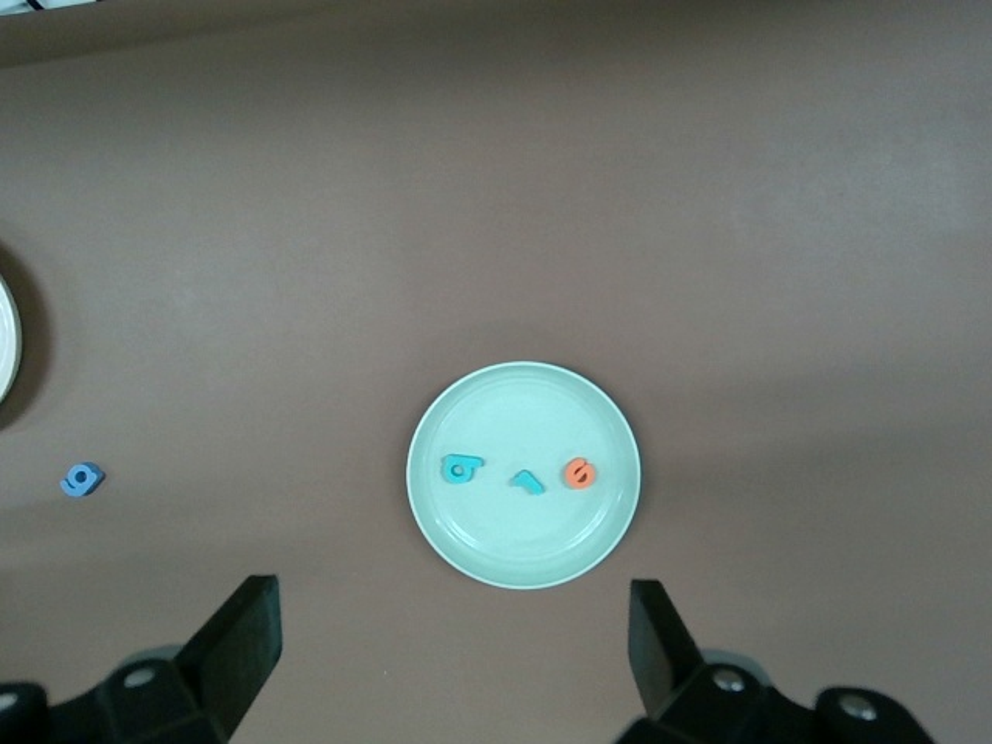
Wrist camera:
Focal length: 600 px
**120 mm: is the mint green plate near (532,417) wider than that? (Y/N)**
Y

**What is the distance between the camera and the mint green plate near (532,417)?**
About 528 mm

